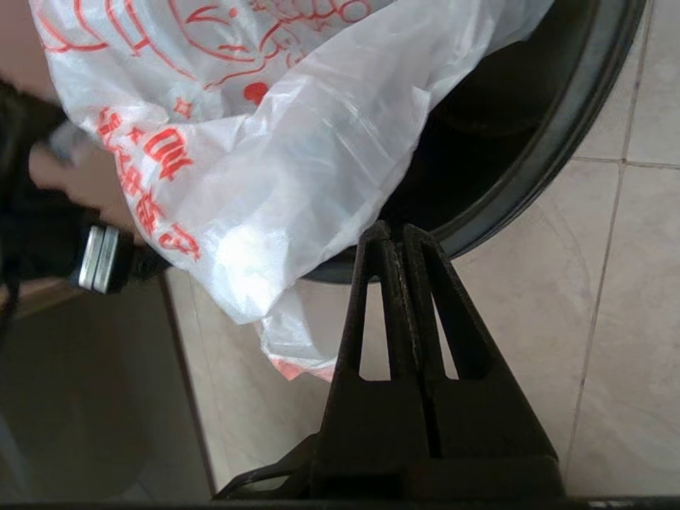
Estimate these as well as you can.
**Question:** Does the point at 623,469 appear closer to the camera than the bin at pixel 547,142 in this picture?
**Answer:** Nope

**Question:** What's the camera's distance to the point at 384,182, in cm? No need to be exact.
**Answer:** From where the picture was taken, the point at 384,182 is about 22 cm away.

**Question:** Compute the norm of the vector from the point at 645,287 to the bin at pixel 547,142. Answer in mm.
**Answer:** The segment joining the point at 645,287 and the bin at pixel 547,142 has a length of 300 mm.

